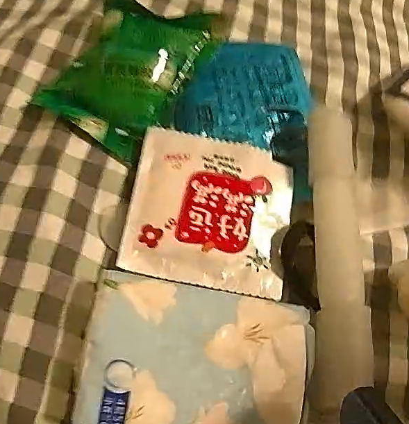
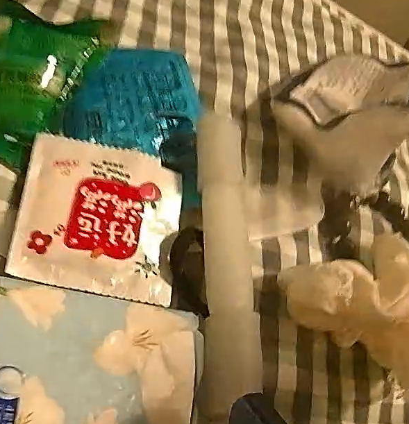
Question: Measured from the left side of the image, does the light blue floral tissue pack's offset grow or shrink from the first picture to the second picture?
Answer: Shrink.

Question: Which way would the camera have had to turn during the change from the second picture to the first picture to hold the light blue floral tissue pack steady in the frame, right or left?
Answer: Right.

